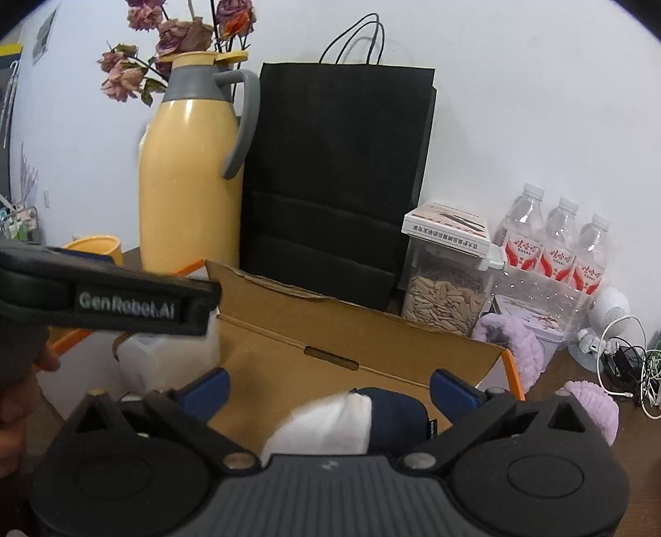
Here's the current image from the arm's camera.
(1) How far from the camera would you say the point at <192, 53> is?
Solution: About 0.237 m from the camera.
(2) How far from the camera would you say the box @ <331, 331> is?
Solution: About 0.306 m from the camera.
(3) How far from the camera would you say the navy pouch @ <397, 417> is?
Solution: About 0.219 m from the camera.
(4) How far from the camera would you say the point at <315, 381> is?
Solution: About 0.288 m from the camera.
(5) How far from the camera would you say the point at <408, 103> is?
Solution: About 0.297 m from the camera.
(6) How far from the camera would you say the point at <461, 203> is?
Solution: About 0.430 m from the camera.
